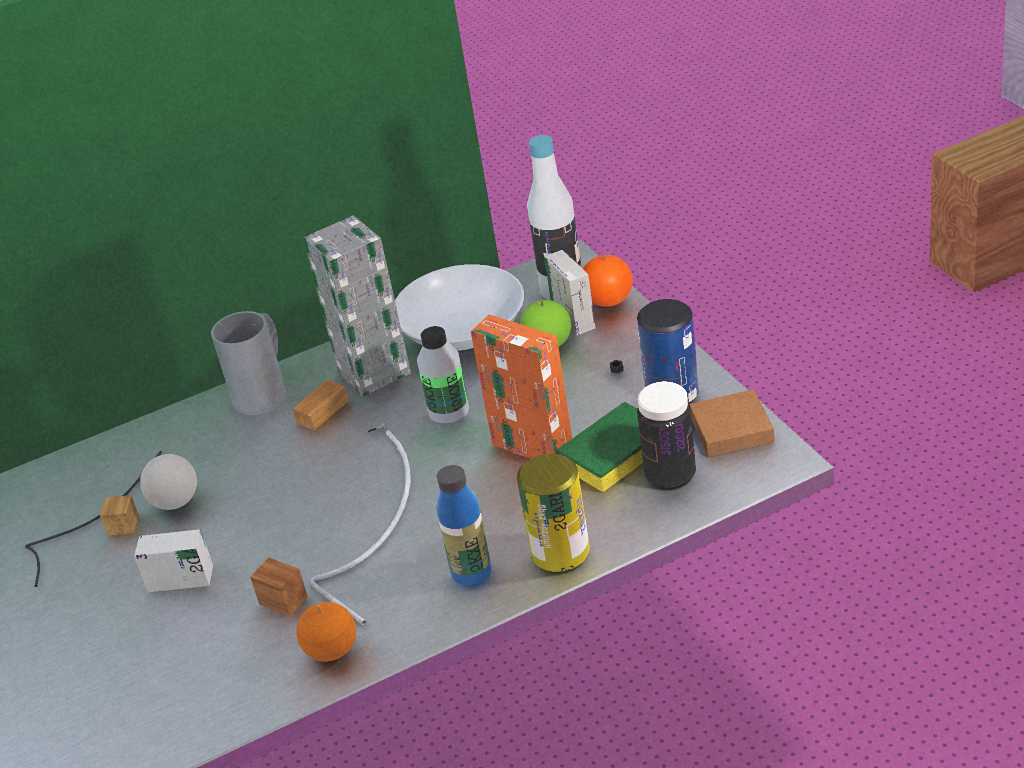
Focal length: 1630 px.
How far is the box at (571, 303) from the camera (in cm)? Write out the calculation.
Physical size ≈ 10.9 cm
Endpoints: (563, 250), (576, 334)
Apparent size = √((576 - 563)² + (334 - 250)²) = 85 px
Depth = focal length · physical size / apparent size = 1630 · 10.9 / 85 = 209.0 cm
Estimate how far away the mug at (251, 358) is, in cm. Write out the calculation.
Physical size ≈ 13.3 cm
Endpoints: (237, 312), (268, 411)
Apparent size = √((268 - 237)² + (411 - 312)²) = 104 px
Depth = focal length · physical size / apparent size = 1630 · 13.3 / 104 = 208.5 cm
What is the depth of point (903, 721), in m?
2.406
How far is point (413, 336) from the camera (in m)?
2.105
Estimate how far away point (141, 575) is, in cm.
184.2
